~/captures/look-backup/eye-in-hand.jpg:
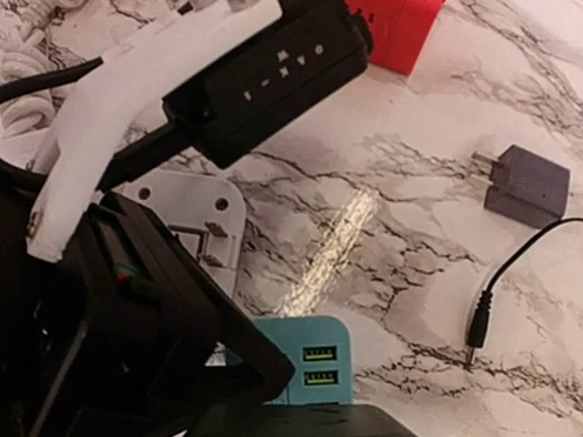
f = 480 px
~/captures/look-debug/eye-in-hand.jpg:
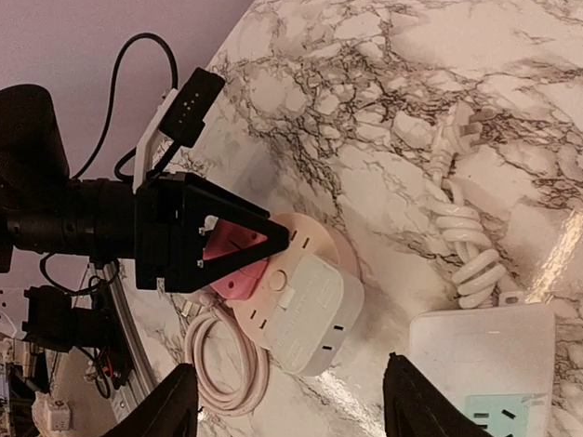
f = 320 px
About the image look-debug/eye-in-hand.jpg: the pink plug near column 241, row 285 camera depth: 22.2cm
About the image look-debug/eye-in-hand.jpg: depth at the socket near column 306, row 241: 21.8cm
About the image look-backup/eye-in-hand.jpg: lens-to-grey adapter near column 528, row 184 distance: 20.1cm
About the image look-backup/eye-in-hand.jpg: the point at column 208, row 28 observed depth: 9.3cm
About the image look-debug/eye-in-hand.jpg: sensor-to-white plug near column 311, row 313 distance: 16.8cm
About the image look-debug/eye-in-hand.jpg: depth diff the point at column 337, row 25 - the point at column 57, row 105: -10.7cm
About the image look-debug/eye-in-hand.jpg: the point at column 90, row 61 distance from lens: 41.4cm
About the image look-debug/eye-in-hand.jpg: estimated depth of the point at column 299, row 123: 29.7cm
